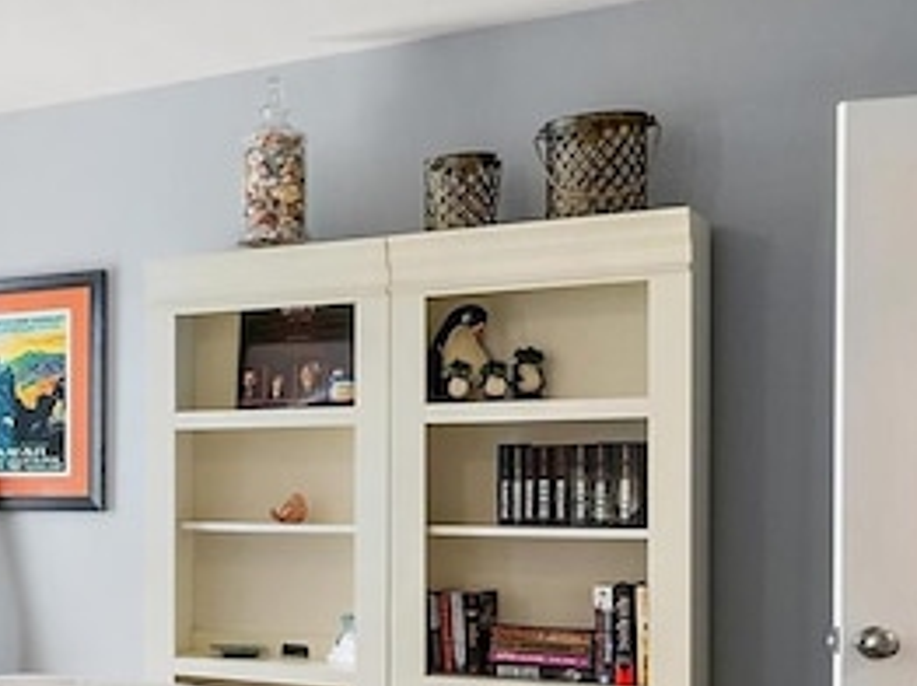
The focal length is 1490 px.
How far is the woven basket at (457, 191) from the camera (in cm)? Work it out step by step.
Edges: (463, 150), (463, 230)
Actual span ≈ 20.0 cm
Apparent span = 230 − 150 = 80 px
Distance = focal length × actual span ÷ apparent span = 1490 × 20.0 ÷ 80 = 372.5 cm
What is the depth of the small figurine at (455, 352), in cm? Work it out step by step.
Edges: (459, 304), (459, 402)
Actual span ≈ 25.3 cm
Apparent span = 402 − 304 = 98 px
Distance = focal length × actual span ÷ apparent span = 1490 × 25.3 ÷ 98 = 384.7 cm
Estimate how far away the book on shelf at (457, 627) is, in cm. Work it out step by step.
Edges: (462, 589), (462, 676)
Actual span ≈ 22.3 cm
Apparent span = 676 − 589 = 87 px
Distance = focal length × actual span ÷ apparent span = 1490 × 22.3 ÷ 87 = 381.9 cm
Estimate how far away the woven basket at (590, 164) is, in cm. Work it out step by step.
Edges: (536, 139), (656, 138)
Actual span ≈ 28.6 cm
Apparent span = √((656 − 536)² + (139 − 138)²) = 120 px
Distance = focal length × actual span ÷ apparent span = 1490 × 28.6 ÷ 120 = 355.1 cm
